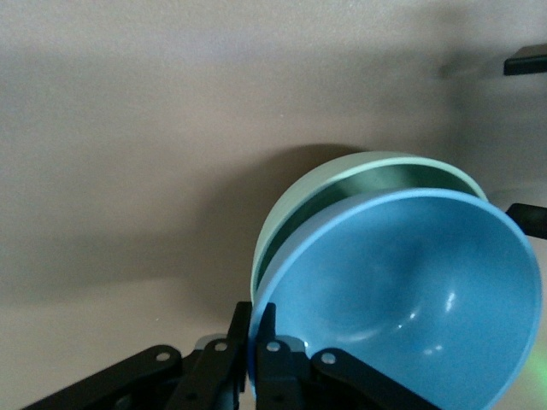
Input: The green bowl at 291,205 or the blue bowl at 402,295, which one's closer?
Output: green bowl
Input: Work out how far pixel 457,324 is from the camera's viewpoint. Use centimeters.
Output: 16.7
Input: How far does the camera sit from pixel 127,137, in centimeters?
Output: 17.0
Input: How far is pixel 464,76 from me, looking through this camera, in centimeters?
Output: 18.6
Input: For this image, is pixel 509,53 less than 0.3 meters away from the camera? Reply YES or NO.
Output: YES
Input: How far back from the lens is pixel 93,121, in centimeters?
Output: 16.4
